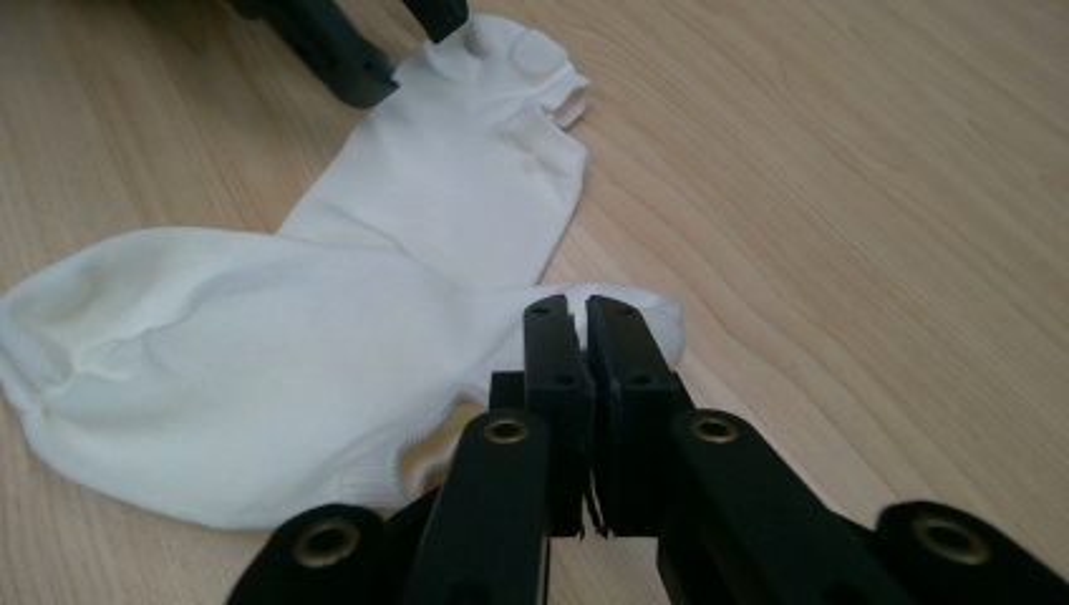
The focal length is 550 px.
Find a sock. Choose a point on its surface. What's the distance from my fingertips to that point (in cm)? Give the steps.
Where the fingertips would meet: at (576, 344), depth ≈ 11.2 cm
Sock: at (447, 187), depth ≈ 19.3 cm
Forward = object depth - fingertip depth = 19.3 - 11.2 = 8.1 cm
Right of the fingertips ≈ -3.9 cm
Down from the fingertips ≈ -4.9 cm
Distance = sqrt(forward^2 + right^2 + down^2) = sqrt(8.1^2 + (-3.9)^2 + (-4.9)^2) = 10.2 cm
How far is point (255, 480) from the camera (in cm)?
11.4
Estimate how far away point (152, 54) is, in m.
0.211
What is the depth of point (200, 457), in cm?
11.5
